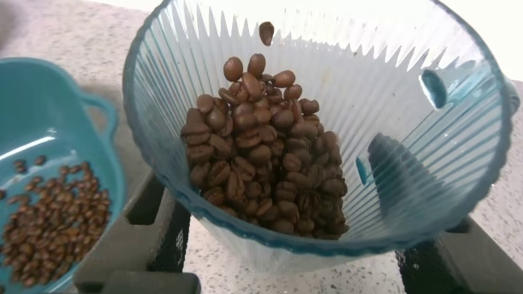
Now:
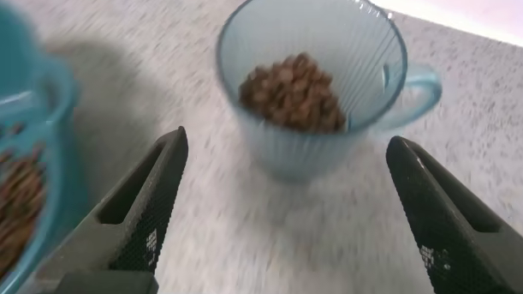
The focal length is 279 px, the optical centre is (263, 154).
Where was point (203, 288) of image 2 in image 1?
[218, 249]
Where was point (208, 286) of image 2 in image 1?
[222, 247]
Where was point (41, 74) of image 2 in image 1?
[85, 107]
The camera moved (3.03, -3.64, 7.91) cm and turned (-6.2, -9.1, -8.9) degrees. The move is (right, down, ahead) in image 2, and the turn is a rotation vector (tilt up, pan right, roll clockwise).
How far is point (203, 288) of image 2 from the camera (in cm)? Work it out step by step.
Match in image 1: (218, 249)
Lens distortion: small
Without the rotation = (218, 249) rotated by (6.2, 9.1, 8.9) degrees = (252, 211)
Disparity in y = 211 - 288 = -77 px
Pixels from centre = 211 - 154 = 57 px
Depth = (focal length × move down - pixels from centre × move ahead) / disparity = (279 × (-3.64) - 57 × 7.91) / (-77) = (-1015.56 - 450.87) / (-77) = -1466.43 / (-77) = 19.0 cm
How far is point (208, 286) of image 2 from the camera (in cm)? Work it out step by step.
Match in image 1: (222, 247)
Lens distortion: small
Without the rotation = (222, 247) rotated by (6.2, 9.1, 8.9) degrees = (256, 210)
Disparity in y = 210 - 286 = -76 px
Pixels from centre = 210 - 154 = 56 px
Depth = (focal length × move down - pixels from centre × move ahead) / disparity = (279 × (-3.64) - 56 × 7.91) / (-76) = (-1015.56 - 442.96) / (-76) = -1458.52 / (-76) = 19.2 cm
